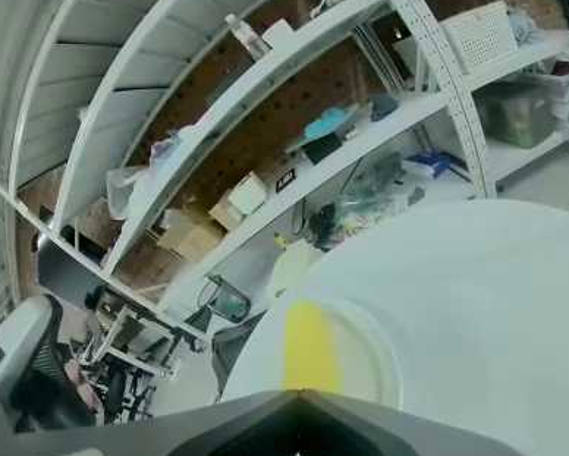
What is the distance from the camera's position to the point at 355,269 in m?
0.259

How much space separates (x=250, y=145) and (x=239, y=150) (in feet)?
0.234

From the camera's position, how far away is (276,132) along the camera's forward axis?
1366 millimetres

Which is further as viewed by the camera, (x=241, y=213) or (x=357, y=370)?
(x=241, y=213)

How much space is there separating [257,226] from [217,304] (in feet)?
1.866

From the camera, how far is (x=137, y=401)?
1723 millimetres

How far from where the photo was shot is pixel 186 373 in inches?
63.87

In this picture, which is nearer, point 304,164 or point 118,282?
point 304,164

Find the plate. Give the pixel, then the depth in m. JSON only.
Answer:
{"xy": [367, 349], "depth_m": 0.170}

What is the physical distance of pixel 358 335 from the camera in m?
0.185

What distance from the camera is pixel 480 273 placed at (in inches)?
5.81

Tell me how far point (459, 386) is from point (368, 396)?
0.071 m

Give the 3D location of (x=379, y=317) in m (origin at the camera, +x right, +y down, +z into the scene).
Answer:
(0.091, 0.083, 0.188)

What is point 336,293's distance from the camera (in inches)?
9.85

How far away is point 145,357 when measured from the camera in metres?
2.603

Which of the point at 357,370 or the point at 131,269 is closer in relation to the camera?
the point at 357,370

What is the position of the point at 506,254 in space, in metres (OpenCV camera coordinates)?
(0.191, 0.011, 0.141)

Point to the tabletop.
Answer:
(562, 349)

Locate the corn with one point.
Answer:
(308, 346)

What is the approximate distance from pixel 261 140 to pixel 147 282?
177.3 cm
